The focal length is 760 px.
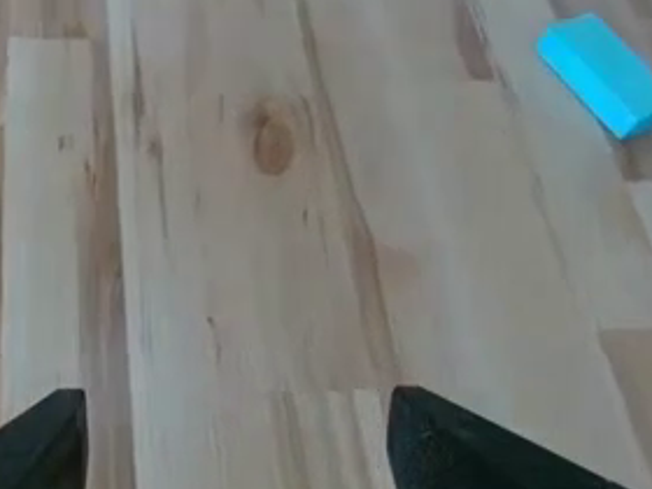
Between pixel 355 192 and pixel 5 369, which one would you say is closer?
pixel 5 369

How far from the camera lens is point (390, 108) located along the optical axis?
13.73 inches

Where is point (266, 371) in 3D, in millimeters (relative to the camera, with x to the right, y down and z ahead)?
(-22, 45, 268)

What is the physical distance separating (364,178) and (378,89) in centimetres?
5.1

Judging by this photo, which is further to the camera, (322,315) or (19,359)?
(322,315)

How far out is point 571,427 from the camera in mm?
290

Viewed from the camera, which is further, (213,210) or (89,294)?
(213,210)

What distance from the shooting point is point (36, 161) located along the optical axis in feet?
0.937

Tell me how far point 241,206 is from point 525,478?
23.1 centimetres

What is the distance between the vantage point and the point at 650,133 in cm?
38.1

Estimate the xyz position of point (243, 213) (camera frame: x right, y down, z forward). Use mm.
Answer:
(-33, -12, 300)

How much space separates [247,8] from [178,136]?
85mm

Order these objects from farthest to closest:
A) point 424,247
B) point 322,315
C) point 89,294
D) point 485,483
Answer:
point 424,247
point 322,315
point 89,294
point 485,483

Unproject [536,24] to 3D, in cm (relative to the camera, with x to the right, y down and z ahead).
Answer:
(10.0, -10.7, 40.2)

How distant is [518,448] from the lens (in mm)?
88

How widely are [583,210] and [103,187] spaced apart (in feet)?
0.662

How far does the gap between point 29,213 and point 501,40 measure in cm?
24.1

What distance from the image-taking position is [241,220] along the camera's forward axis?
297 mm

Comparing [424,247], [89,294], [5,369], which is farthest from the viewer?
[424,247]

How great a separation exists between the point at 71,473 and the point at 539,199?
0.940 feet

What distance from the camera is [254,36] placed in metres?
0.351

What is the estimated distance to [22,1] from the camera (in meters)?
0.327

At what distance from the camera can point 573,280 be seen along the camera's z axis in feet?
1.067
